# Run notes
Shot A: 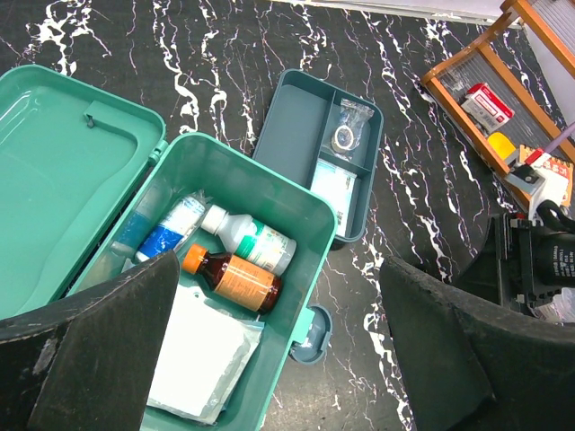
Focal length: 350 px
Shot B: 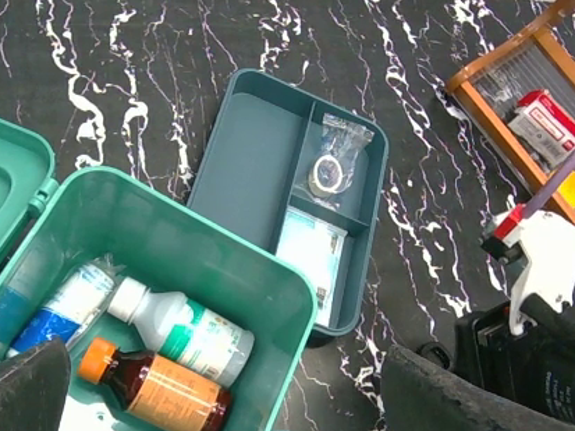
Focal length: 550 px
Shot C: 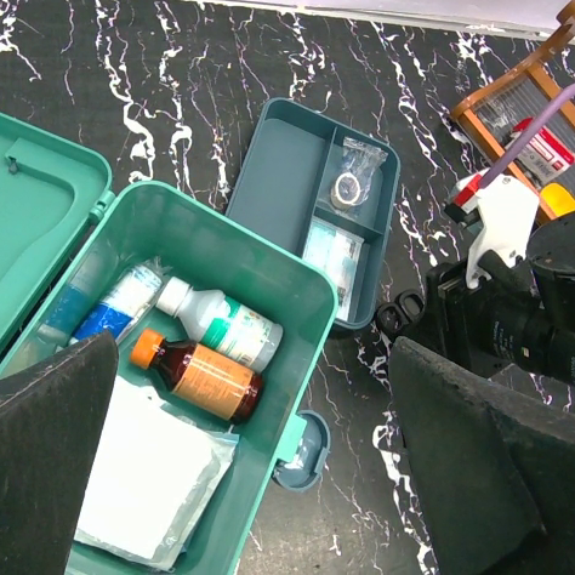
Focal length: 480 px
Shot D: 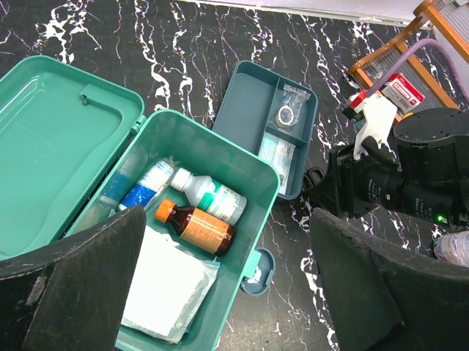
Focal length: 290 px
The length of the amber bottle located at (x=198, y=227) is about 100 mm.
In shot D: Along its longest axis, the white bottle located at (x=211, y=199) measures 99 mm.
